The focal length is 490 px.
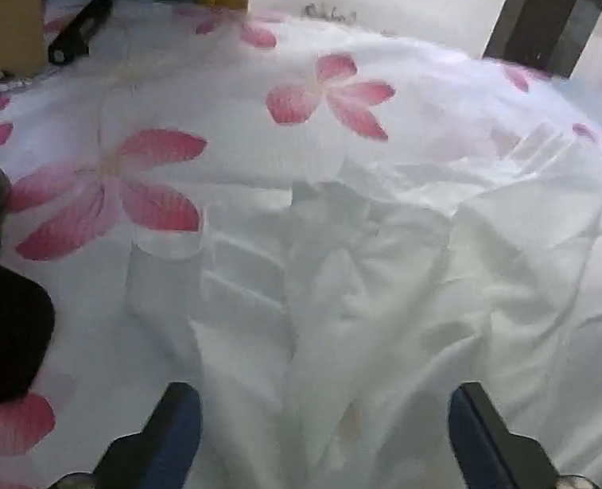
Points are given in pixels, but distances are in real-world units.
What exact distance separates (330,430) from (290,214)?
4.10 inches

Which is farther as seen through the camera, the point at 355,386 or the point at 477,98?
the point at 477,98

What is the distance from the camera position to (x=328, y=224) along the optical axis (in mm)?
221

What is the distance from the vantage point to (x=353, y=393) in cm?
16.2

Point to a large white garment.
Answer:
(491, 331)

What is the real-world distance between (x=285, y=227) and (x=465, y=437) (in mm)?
137

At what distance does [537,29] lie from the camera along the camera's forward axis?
45.6 centimetres

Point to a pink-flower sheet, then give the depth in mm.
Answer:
[324,100], 305 mm

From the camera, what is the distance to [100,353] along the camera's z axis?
0.526 feet

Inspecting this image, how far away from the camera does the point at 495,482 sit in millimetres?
81

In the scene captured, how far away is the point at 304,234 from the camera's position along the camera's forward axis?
21.6 cm

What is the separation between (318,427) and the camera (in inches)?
6.10

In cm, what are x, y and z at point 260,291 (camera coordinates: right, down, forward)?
(-1.6, 1.8, 19.2)

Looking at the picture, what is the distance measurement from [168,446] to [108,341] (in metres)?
0.084

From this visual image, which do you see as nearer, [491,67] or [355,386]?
[355,386]

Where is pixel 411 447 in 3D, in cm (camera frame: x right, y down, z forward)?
(3.6, 6.6, 14.8)

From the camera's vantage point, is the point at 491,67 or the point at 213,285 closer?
the point at 213,285

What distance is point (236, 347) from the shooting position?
17.3cm

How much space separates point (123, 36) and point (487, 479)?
350 mm
